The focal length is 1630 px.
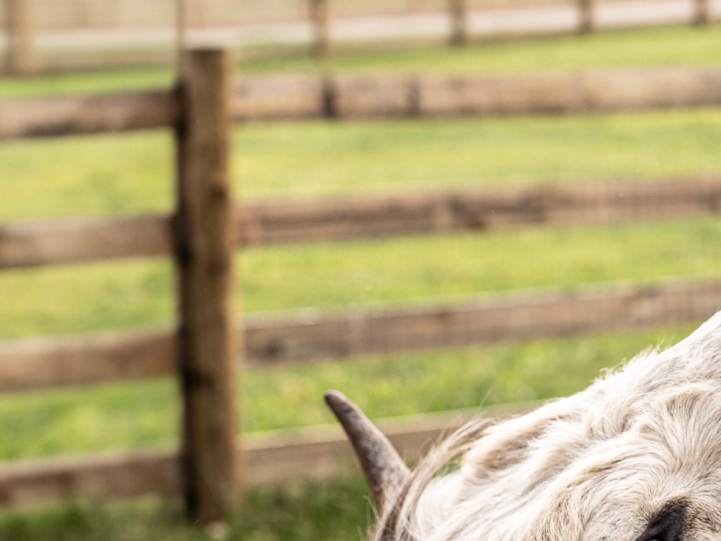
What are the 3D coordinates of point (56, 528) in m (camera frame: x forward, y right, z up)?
(5.06, -0.94, -0.80)

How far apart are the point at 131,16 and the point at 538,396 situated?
612 inches

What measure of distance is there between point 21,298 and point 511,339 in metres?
4.06

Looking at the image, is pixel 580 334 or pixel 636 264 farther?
pixel 636 264

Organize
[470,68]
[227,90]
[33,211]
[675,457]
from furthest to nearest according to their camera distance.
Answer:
[470,68], [33,211], [227,90], [675,457]

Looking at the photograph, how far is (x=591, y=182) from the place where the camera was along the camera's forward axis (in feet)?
17.3

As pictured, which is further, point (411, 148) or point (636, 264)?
point (411, 148)

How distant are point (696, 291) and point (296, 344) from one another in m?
1.36

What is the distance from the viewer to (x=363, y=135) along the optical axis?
43.5 ft

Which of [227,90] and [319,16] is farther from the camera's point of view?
[319,16]

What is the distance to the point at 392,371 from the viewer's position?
22.0 ft

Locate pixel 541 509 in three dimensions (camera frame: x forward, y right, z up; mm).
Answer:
(1650, 184, -244)

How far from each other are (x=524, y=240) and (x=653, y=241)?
2.39 ft

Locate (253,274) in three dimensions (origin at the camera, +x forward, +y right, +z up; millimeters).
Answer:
(8643, -567, -19)

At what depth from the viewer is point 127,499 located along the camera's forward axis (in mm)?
5121

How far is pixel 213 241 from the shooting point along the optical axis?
4.93 meters

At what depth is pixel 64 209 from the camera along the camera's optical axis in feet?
35.5

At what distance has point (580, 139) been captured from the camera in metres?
12.3

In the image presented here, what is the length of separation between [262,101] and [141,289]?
12.8 feet

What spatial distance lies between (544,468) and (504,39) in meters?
19.8

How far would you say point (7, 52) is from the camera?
1975 centimetres

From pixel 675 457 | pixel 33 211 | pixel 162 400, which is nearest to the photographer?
pixel 675 457

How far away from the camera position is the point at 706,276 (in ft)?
23.9
